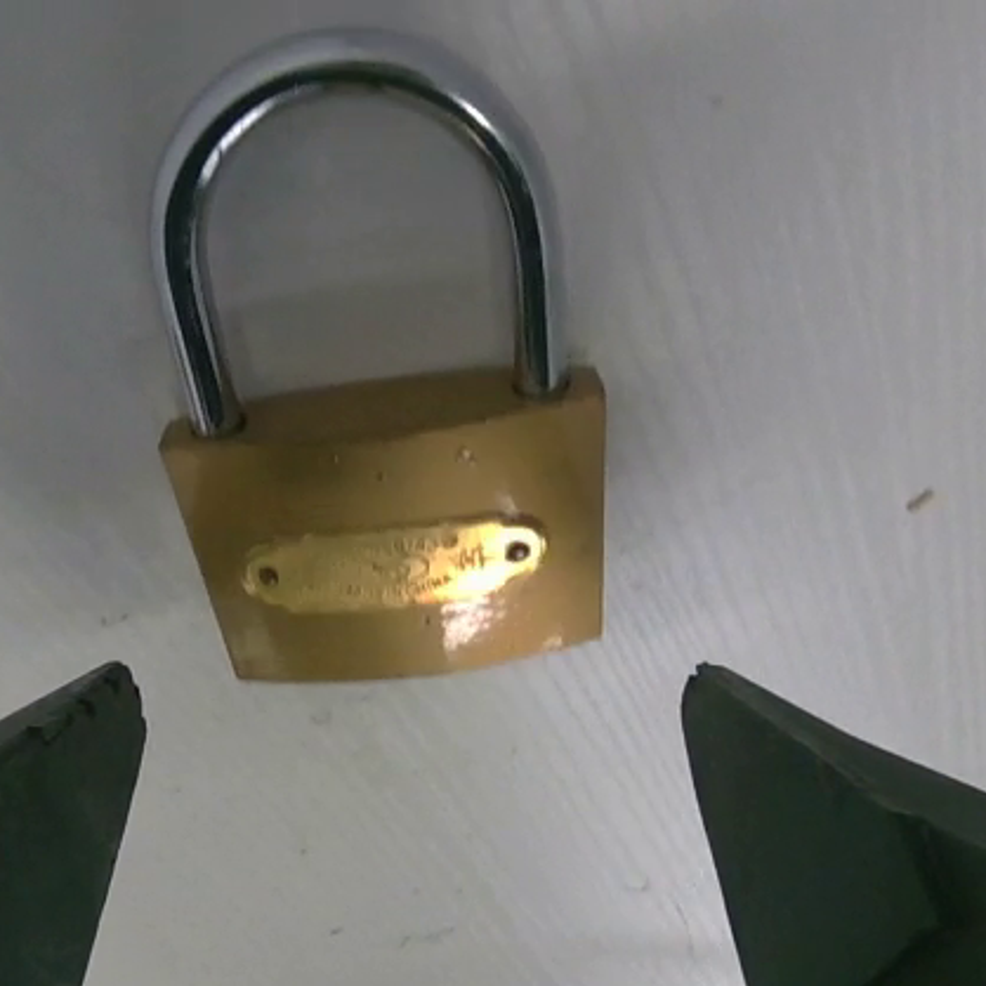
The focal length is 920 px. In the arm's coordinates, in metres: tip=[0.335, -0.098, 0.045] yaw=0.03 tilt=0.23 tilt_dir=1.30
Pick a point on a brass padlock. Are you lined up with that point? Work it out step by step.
Brass padlock: at (390, 524)
Where the gripper would land: (411, 640)
Gap right in the image ≈ -0.002 m
Gap up in the image ≈ 0.023 m
Image right, in the arm's axes = (cos(yaw), sin(yaw)) = (cos(0.03), sin(0.03)) = (1.000, 0.030)
Image up, in the arm's axes = (-sin(yaw), cos(yaw)) = (-0.030, 1.000)
Move = gap right × image right + gap up × image up = -0.002 × (1.000, 0.030) + 0.023 × (-0.030, 1.000) = (-0.003, 0.023) m
Target = tip + move = (0.335, -0.098) + (-0.003, 0.023) = (0.332, -0.075) m
Length of the move = √((-0.003)² + 0.023²) = 0.023 m
Lined up (within 0.02 m)? 0.023 ≥ 0.02, so no
